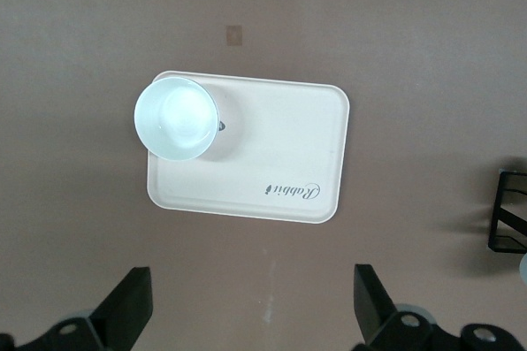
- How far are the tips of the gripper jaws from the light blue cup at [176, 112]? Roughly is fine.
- 40 centimeters.
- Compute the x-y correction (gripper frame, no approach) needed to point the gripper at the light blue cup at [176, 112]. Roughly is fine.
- 14 centimeters left and 8 centimeters up.
